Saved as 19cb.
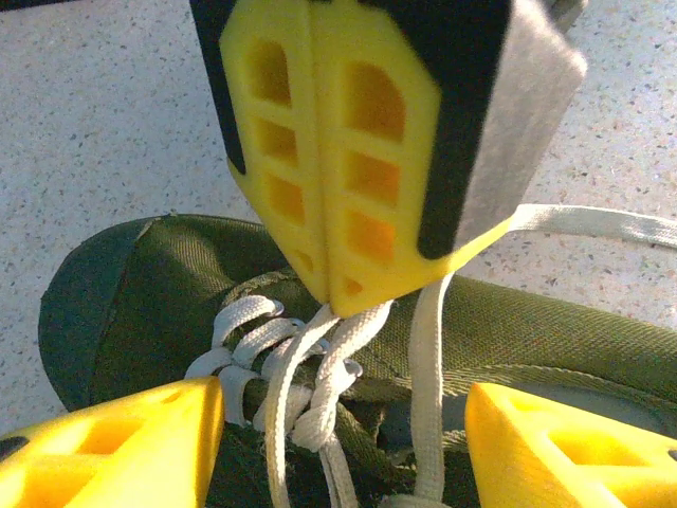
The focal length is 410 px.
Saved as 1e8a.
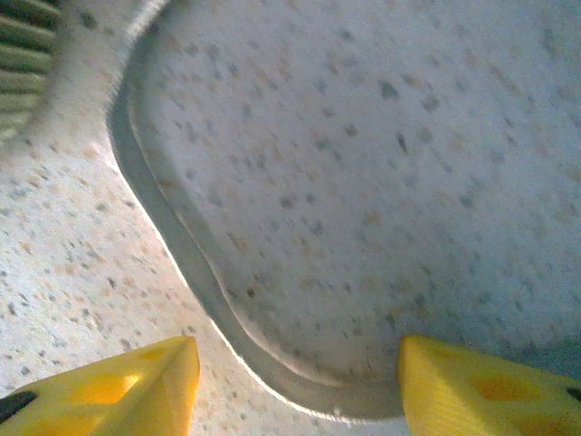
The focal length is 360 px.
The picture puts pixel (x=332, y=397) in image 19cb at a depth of 9.0 centimetres.
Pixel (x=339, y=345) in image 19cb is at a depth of 9.2 centimetres.
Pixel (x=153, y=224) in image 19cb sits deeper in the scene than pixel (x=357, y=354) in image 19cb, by 5.6 centimetres.
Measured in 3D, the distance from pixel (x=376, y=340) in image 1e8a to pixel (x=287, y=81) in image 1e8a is 7.1 centimetres.
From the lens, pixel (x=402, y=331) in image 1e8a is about 9.6 centimetres away.
